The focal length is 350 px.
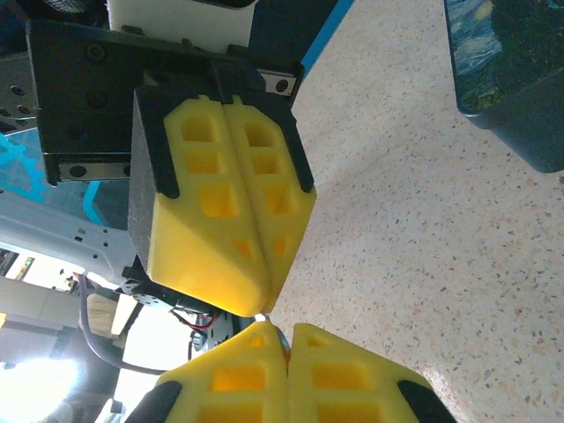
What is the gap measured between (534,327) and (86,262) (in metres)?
0.420

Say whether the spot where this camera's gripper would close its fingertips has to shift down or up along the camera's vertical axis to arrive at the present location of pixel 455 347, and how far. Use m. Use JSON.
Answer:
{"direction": "down", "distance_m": 0.045}

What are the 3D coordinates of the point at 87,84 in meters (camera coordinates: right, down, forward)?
(-0.061, -0.041, 0.107)

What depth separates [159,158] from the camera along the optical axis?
0.295 feet

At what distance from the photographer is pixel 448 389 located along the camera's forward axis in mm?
200

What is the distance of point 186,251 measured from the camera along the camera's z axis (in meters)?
0.091

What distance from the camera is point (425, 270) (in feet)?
0.800

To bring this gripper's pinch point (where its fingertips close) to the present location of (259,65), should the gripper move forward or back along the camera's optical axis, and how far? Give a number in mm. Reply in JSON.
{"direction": "forward", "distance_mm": 49}

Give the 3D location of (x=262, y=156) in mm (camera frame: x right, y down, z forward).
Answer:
(-7, -18, 108)

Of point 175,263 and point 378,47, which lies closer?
point 175,263

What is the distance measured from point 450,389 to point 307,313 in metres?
0.158

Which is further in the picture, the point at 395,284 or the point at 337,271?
the point at 337,271

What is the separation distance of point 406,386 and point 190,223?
59mm

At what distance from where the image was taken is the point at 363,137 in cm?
37.1

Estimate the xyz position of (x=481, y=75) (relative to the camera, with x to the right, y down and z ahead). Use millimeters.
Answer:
(98, -69, 169)

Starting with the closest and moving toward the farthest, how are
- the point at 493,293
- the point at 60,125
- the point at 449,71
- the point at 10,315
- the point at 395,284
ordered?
1. the point at 60,125
2. the point at 493,293
3. the point at 395,284
4. the point at 449,71
5. the point at 10,315

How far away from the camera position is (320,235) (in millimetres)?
369

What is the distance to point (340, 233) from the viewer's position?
13.50 inches

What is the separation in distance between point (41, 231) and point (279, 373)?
40.4cm

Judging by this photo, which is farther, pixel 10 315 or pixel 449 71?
pixel 10 315

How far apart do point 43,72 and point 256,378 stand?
104 millimetres

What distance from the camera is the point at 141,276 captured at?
425 mm

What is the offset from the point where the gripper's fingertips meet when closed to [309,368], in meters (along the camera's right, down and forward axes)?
(0.004, -0.004, -0.024)

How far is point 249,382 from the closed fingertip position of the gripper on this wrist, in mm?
21

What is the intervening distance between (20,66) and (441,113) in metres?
0.289

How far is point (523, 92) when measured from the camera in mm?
149

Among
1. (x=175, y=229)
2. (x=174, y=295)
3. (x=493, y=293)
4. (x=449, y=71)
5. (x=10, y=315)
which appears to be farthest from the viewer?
(x=10, y=315)
